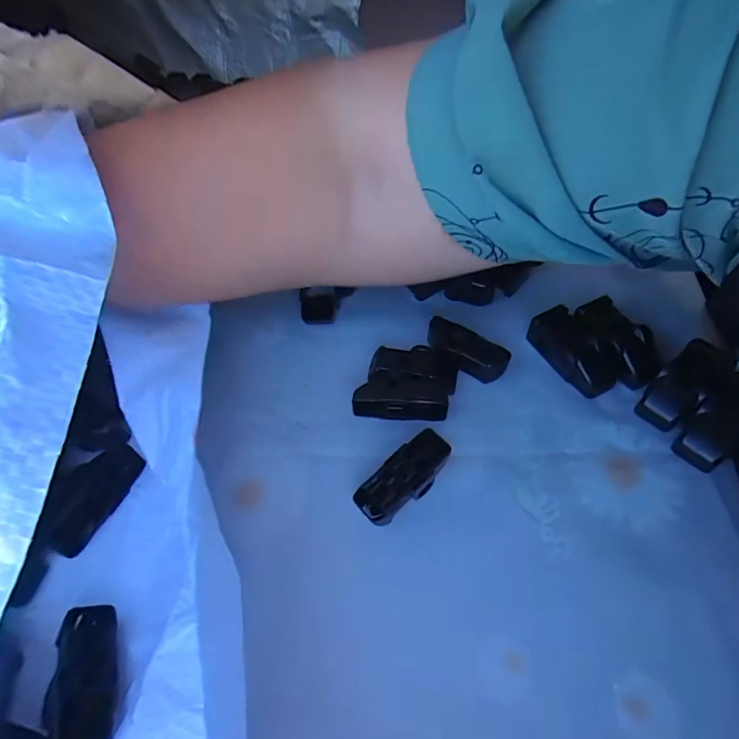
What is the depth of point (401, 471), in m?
0.19
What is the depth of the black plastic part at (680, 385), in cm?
22.0
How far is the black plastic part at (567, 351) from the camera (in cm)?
23.7
